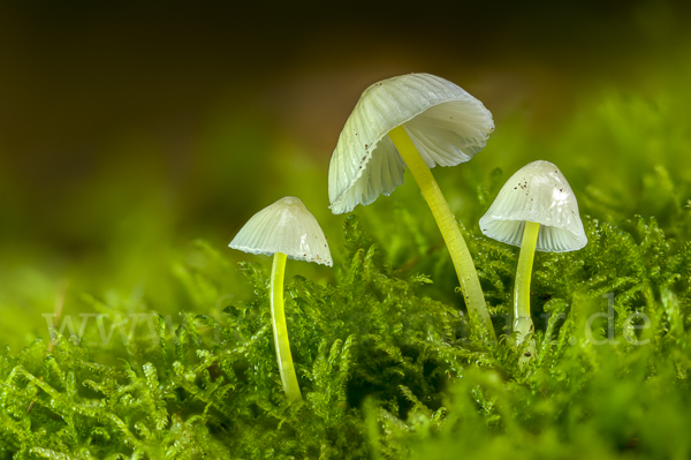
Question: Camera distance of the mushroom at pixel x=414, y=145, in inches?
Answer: About 2.9 inches from the camera.

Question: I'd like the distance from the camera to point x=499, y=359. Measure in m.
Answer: The depth is 0.066 metres.

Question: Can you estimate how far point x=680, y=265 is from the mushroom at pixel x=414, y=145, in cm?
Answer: Approximately 3.3 centimetres.

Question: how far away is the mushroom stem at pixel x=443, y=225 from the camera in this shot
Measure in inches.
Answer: Maybe 2.9 inches.

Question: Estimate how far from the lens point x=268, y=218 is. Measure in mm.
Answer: Roughly 70 millimetres.

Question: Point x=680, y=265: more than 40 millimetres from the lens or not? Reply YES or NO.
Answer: YES

